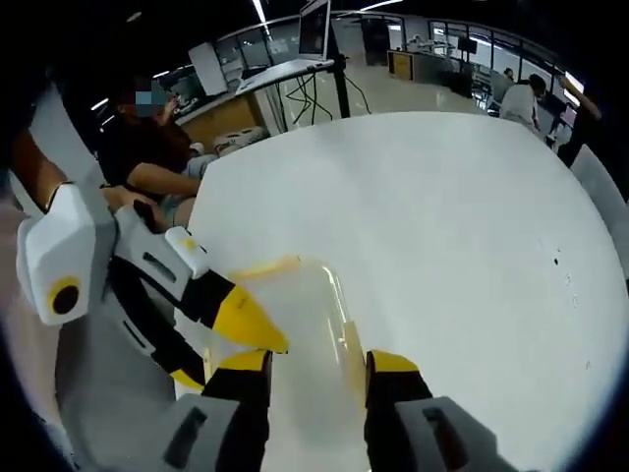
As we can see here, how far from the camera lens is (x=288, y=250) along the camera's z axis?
9.87 inches

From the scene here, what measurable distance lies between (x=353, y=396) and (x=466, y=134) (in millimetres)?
575

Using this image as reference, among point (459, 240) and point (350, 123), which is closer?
point (459, 240)

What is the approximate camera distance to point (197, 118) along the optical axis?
1265 mm

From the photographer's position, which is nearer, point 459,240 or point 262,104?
point 459,240

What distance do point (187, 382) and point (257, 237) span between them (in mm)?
199

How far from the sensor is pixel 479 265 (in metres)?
0.192

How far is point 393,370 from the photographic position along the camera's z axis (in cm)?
8.1

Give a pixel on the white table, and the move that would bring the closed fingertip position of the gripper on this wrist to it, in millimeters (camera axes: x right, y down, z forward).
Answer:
(442, 216), offset (159, -101, 110)

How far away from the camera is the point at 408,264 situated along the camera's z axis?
214 mm

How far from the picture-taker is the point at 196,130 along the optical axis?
1342mm

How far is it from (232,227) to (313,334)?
0.642 feet

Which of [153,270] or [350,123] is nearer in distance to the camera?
[153,270]

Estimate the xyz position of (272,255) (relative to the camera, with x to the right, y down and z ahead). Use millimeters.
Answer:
(-53, 5, 252)

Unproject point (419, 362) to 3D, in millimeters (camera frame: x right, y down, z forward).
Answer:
(98, 106, 158)

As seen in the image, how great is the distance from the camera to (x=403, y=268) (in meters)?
0.212

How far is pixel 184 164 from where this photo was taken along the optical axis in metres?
0.777

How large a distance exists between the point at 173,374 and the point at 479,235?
14.25 inches
